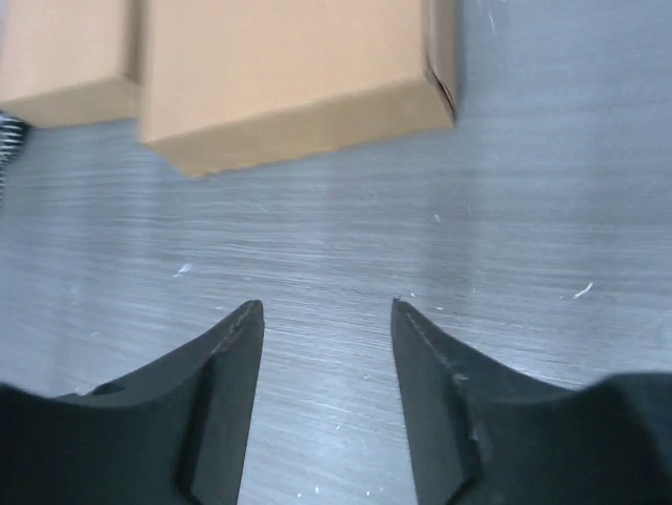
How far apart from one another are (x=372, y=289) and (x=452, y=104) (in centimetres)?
14.2

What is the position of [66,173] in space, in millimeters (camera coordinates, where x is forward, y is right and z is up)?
(516, -342, 101)

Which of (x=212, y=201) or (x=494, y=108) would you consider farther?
(x=212, y=201)

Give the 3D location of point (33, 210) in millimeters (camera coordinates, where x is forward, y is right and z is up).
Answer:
(549, -411, 56)

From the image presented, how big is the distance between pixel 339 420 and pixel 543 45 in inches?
11.80

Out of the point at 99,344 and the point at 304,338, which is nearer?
the point at 304,338

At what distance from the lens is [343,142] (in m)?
0.325

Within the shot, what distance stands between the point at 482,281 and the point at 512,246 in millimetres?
30

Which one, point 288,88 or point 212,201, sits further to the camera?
point 212,201

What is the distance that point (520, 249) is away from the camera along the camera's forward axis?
26.8 centimetres

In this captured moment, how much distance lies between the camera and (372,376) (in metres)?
0.309

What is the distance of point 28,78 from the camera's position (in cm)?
46.2

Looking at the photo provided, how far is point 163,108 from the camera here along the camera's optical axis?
0.343m

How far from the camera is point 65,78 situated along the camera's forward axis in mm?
424

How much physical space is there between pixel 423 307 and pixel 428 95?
142 millimetres

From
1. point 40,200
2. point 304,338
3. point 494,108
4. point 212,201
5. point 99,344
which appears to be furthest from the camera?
point 40,200

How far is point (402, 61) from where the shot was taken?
0.816 feet

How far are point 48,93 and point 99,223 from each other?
148 millimetres

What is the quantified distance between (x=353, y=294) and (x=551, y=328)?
0.449 ft

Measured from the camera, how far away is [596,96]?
25.3 cm

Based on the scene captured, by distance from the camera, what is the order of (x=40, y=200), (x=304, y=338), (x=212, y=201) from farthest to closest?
(x=40, y=200), (x=212, y=201), (x=304, y=338)

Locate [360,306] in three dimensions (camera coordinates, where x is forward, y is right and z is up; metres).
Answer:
(0.317, 0.018, -0.042)

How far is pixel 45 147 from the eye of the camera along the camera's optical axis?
54.3cm
